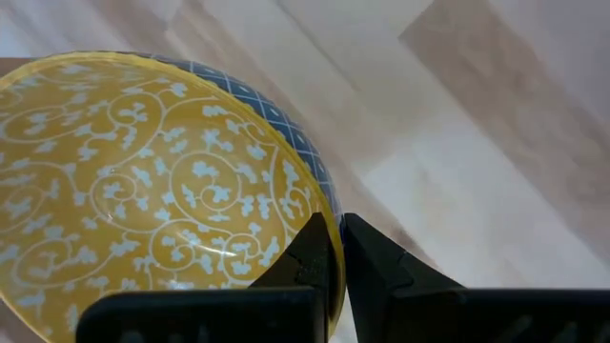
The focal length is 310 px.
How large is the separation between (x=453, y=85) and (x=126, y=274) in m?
0.24

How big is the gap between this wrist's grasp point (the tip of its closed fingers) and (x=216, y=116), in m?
0.06

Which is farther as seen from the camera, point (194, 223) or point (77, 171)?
point (194, 223)

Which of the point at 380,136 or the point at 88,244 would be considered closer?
the point at 88,244

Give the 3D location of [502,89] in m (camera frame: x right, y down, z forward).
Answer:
(0.138, -0.060, 0.216)

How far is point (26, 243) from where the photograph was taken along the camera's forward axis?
118 mm

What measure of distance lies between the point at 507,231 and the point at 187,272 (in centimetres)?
23.5

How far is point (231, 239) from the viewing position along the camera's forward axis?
0.15 m

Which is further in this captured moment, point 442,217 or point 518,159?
point 442,217

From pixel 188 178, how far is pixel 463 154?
7.93 inches

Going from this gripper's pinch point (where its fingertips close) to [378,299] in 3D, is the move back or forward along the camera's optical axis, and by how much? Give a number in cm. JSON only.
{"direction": "back", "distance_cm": 4.7}

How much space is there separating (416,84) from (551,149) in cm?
10.4

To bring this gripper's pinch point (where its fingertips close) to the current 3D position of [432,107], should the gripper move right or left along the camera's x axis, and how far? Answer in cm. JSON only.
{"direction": "right", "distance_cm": 8.6}

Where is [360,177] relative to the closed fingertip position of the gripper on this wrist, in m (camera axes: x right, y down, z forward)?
(0.037, -0.016, 0.166)

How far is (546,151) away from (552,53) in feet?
0.21

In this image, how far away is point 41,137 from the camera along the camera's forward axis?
0.11m

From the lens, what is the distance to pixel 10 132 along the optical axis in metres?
0.10

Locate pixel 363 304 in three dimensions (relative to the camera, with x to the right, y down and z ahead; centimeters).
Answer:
(1.3, 3.1, 7.4)

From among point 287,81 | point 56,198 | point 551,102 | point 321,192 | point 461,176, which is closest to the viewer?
point 321,192

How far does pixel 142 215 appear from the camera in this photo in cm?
14.2

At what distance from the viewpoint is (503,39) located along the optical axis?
208mm

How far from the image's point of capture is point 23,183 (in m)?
0.11

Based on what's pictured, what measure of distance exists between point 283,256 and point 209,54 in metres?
0.28

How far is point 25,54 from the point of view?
0.38 metres

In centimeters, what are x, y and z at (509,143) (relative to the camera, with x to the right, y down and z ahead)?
(14.7, -2.3, 22.4)

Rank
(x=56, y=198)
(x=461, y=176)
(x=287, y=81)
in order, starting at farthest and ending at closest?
(x=287, y=81)
(x=461, y=176)
(x=56, y=198)

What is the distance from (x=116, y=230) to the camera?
0.454 feet
